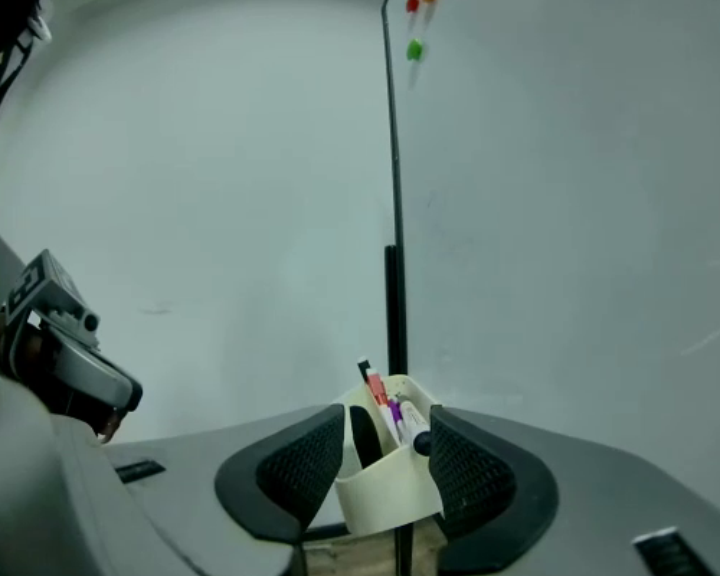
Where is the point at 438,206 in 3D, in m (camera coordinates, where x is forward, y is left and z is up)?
(0.173, -0.066, 0.071)

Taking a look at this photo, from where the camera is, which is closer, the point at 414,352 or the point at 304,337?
the point at 414,352

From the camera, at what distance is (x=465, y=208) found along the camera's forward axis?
0.137 meters

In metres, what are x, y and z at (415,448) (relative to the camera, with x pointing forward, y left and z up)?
(0.114, -0.033, -0.101)

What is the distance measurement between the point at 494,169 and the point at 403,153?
0.168m

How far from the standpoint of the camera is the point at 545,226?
0.254 ft

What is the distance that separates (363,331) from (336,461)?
0.209m

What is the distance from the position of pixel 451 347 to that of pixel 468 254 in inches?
2.94

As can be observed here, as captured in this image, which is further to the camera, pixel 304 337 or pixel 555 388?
pixel 304 337

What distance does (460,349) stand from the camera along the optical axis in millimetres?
148

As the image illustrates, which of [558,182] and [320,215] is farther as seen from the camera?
[320,215]

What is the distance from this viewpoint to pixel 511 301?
10.0 centimetres

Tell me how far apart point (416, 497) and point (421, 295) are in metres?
0.186

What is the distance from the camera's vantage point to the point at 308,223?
30.9 centimetres

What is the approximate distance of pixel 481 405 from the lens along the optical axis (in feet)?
0.395

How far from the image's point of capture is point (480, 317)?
126 millimetres

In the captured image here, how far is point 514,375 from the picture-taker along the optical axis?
9.5 centimetres

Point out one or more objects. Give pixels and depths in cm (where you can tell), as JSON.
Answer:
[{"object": "whiteboard marker", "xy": [414, 429], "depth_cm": 12.7}, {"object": "holder", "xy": [382, 498]}]
